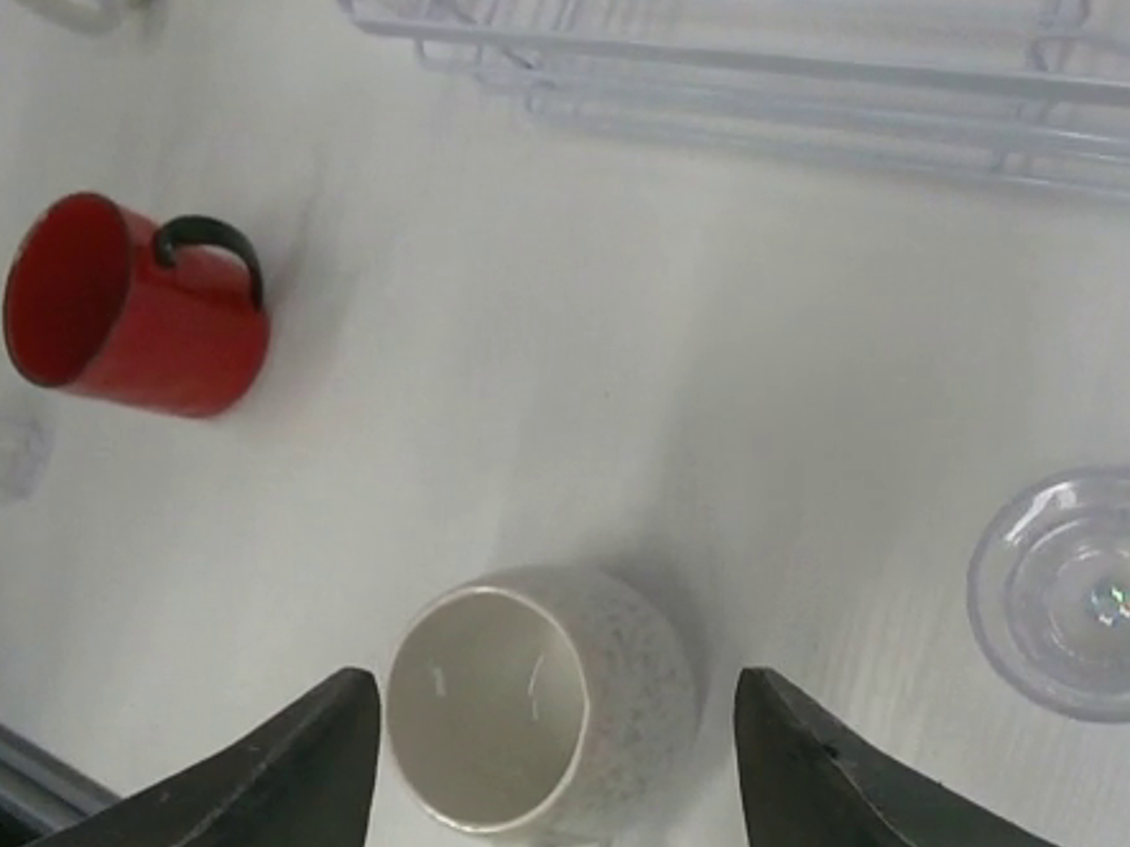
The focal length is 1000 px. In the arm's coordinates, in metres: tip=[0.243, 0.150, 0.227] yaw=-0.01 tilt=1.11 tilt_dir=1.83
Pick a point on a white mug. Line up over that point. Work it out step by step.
White mug: pixel (542, 707)
Spot straight below the gripper: (861, 705)
Offset right in the image ≈ -0.120 m
Offset up in the image ≈ 0.000 m
Image right, in the arm's axes = (cos(yaw), sin(yaw)) = (cos(-0.01), sin(-0.01)) = (1.000, -0.010)
Image up, in the arm's axes = (-sin(yaw), cos(yaw)) = (0.010, 1.000)
Move = offset right × image right + offset up × image up = -0.120 × (1.000, -0.010) + 0.000 × (0.010, 1.000) = (-0.120, 0.001) m
Goal = tip + move = (0.243, 0.150) + (-0.120, 0.001) = (0.123, 0.151) m
Distance to move = √((-0.120)² + 0.001²) = 0.120 m
Lined up already (within 0.02 m)? 0.120 ≥ 0.02, so no
